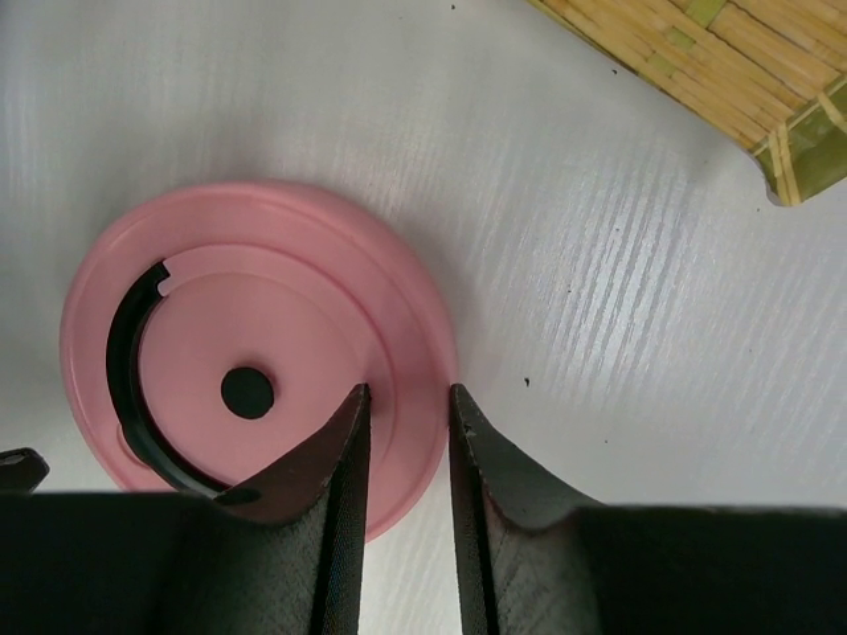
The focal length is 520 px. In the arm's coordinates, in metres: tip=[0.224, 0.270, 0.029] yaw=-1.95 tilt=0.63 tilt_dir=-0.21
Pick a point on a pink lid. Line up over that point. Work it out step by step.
Pink lid: at (289, 287)
Where the gripper would land: (410, 392)
Gap right in the image ≈ -0.034 m
Gap up in the image ≈ 0.029 m
Image right, in the arm's axes = (cos(yaw), sin(yaw)) = (cos(-1.95), sin(-1.95)) = (-0.370, -0.929)
Image up, in the arm's axes = (-sin(yaw), cos(yaw)) = (0.929, -0.370)
Move = gap right × image right + gap up × image up = -0.034 × (-0.370, -0.929) + 0.029 × (0.929, -0.370) = (0.040, 0.021) m
Target = tip + move = (0.224, 0.270) + (0.040, 0.021) = (0.264, 0.291) m
Length of the move = √(0.040² + 0.021²) = 0.045 m
Already lined up (within 0.02 m)? 0.045 ≥ 0.02, so no
